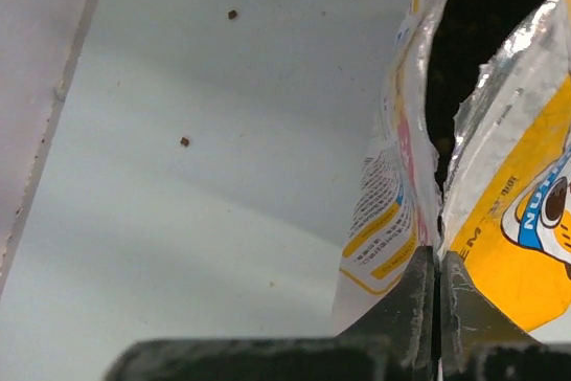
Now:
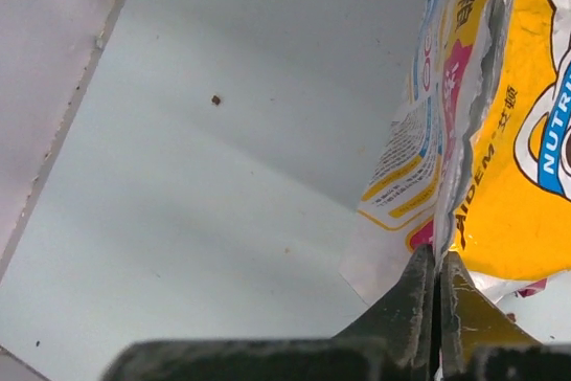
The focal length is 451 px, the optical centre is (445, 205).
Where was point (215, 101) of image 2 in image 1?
[184, 142]
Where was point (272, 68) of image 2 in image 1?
[237, 105]
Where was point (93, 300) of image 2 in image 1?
[82, 353]
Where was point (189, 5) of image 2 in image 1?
[147, 49]
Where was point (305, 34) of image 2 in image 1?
[267, 67]
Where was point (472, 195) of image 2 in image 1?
hidden
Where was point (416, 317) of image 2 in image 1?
on the gripper
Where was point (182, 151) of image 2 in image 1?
[156, 195]
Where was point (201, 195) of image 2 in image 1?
[180, 237]
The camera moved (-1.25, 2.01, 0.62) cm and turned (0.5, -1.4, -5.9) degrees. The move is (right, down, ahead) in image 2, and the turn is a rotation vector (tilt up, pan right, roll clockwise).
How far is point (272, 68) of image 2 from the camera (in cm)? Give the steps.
Match in image 1: (237, 105)
Lens distortion: small
Corrected for the turn = (237, 105) rotated by (-0.5, 1.4, 5.9) degrees = (262, 90)
Disparity in y = 90 - 68 = 22 px
Pixels from centre = 90 - 205 = -115 px
Depth = (focal length * move down - pixels from centre * move ahead) / disparity = (451 * 2.01 - (-115) * 0.62) / 22 = (906.51 - (-71.3)) / 22 = 977.81 / 22 = 44.4 cm
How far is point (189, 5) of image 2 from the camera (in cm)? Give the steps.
Match in image 1: (147, 49)
Lens distortion: small
Corrected for the turn = (147, 49) rotated by (-0.5, 1.4, 5.9) degrees = (180, 27)
Disparity in y = 27 - 5 = 22 px
Pixels from centre = 27 - 205 = -178 px
Depth = (focal length * move down - pixels from centre * move ahead) / disparity = (451 * 2.01 - (-178) * 0.62) / 22 = (906.51 - (-110.36)) / 22 = 1016.87 / 22 = 46.2 cm
